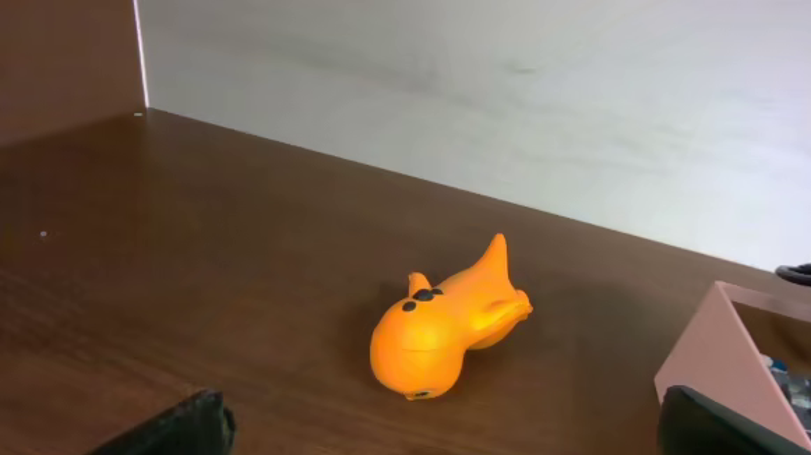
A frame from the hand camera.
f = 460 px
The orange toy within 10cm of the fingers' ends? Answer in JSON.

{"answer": false}

